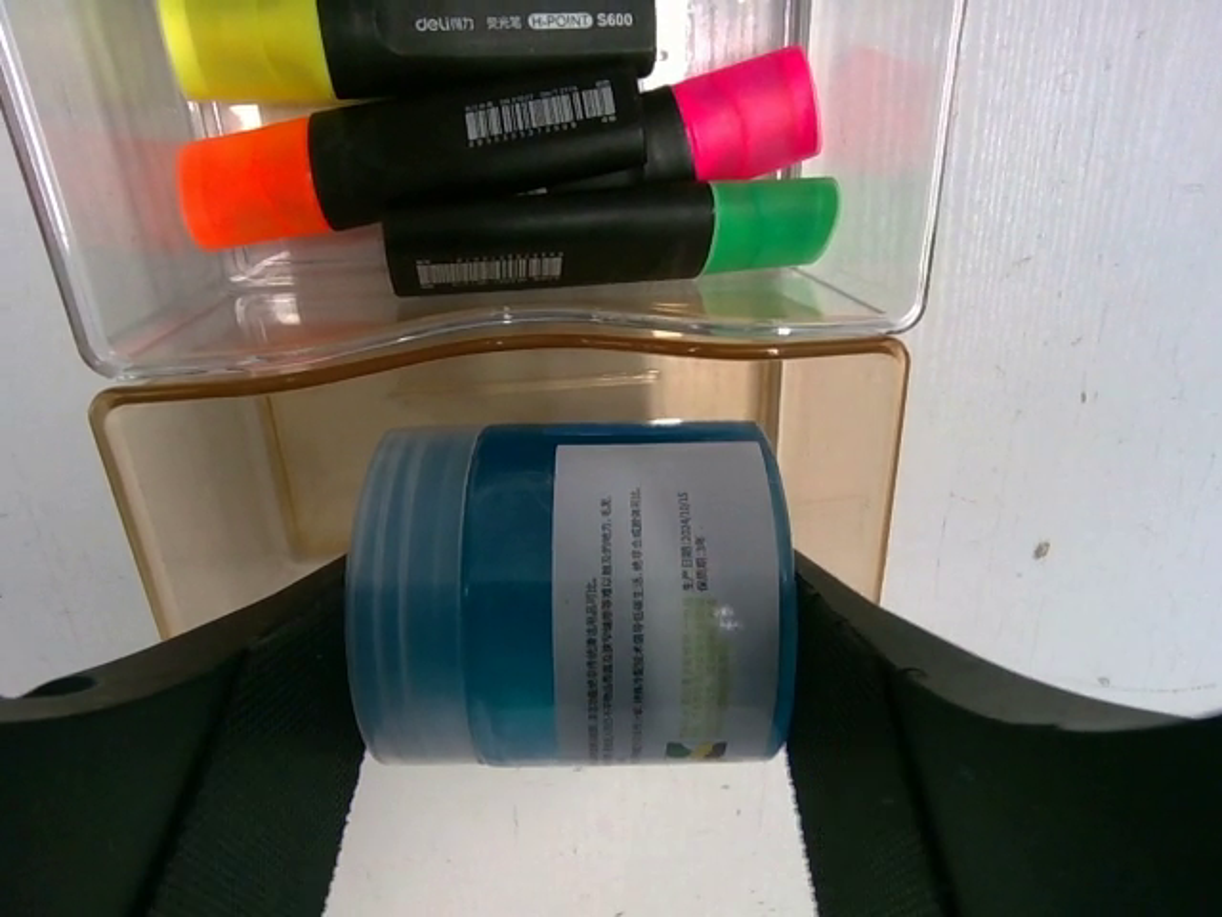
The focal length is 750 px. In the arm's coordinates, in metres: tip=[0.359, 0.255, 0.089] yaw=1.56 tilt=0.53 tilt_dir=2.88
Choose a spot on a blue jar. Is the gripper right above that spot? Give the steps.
Blue jar: at (575, 597)
Where the gripper would land: (579, 553)
Gap right in the picture ≈ -0.005 m
Gap up in the picture ≈ 0.014 m, after correcting for the viewing angle (in raw pixels, the point is below the landing spot)
Picture right, in the arm's axes = (cos(yaw), sin(yaw)) = (cos(1.56), sin(1.56)) = (0.011, 1.000)
Picture up, in the arm's axes = (-sin(yaw), cos(yaw)) = (-1.000, 0.011)
Move = gap right × picture right + gap up × picture up = -0.005 × (0.011, 1.000) + 0.014 × (-1.000, 0.011) = (-0.014, -0.005) m
Target = tip + move = (0.359, 0.255) + (-0.014, -0.005) = (0.345, 0.250) m
Distance to move = √((-0.014)² + (-0.005)²) = 0.015 m
Lined up (within 0.02 m)? 0.015 < 0.02, so yes
